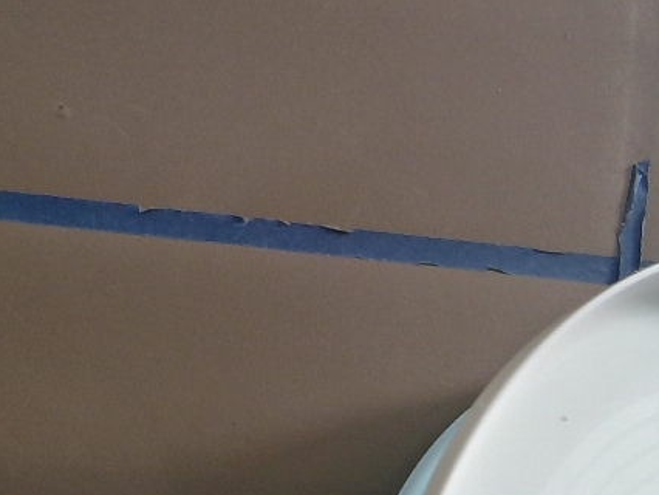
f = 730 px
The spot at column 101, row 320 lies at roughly 9 in from the camera.
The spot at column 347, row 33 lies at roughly 10 in from the camera.
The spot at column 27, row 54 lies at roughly 9 in from the camera.
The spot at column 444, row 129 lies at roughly 10 in from the camera.
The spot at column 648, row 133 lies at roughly 10 in from the camera.
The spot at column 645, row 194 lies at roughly 10 in from the camera.
